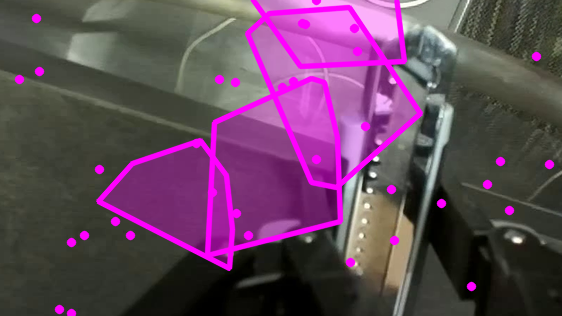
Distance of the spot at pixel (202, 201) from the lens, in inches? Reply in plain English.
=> Maybe 7.1 in.
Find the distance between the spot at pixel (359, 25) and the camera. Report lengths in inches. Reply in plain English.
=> 9.8 in.
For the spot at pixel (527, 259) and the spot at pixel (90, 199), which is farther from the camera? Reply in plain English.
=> The spot at pixel (90, 199) is deeper.
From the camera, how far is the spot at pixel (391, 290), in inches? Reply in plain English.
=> Somewhere near 6.7 in.
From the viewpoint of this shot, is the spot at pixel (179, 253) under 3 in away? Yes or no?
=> no
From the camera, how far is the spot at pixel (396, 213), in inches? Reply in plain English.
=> Approximately 6.4 in.
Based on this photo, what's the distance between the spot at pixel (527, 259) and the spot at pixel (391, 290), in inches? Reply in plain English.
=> Straight line: 2.4 in.
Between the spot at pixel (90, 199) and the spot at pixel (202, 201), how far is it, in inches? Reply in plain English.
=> About 1.5 in apart.
